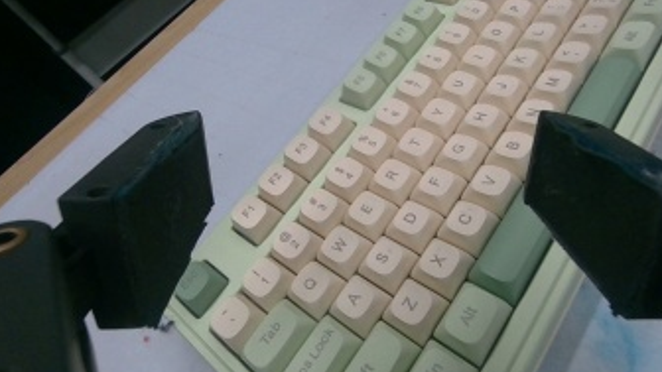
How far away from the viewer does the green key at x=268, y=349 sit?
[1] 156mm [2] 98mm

[1] 156mm

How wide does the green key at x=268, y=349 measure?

17mm

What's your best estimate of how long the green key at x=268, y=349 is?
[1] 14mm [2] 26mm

[2] 26mm

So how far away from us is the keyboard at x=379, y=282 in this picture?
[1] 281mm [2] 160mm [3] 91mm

[2] 160mm

